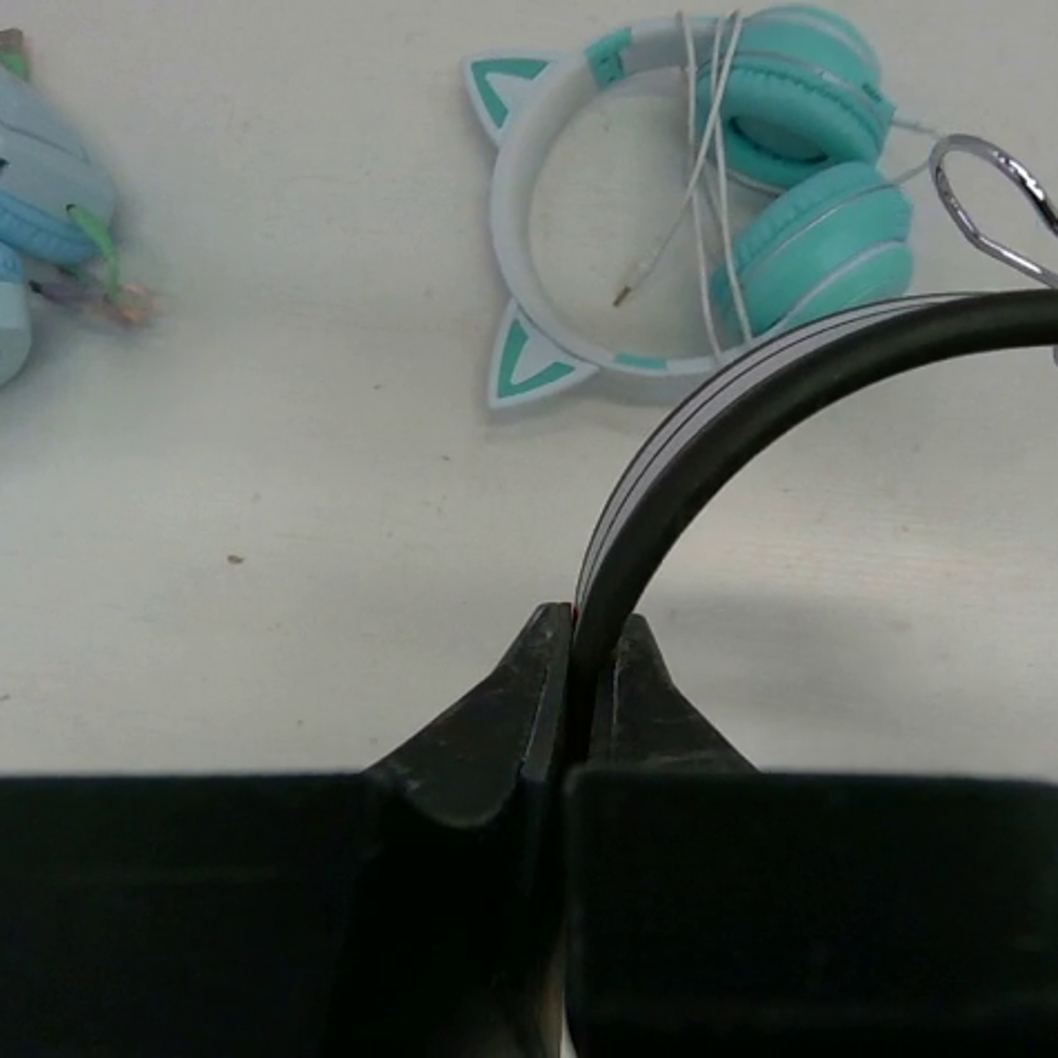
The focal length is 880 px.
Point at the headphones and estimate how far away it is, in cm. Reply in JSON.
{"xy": [801, 107], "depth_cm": 35.2}
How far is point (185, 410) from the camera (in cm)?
40.6
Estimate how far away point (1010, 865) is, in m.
0.032
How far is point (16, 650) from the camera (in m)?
0.390
